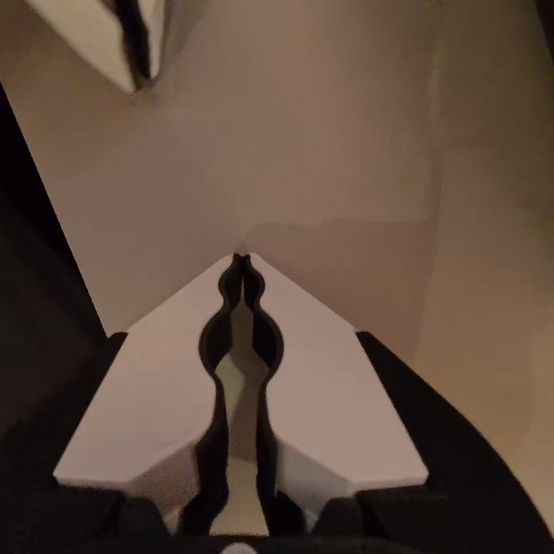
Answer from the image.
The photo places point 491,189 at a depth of 15 cm.
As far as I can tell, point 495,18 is 15 cm from the camera.
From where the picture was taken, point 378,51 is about 15 cm away.
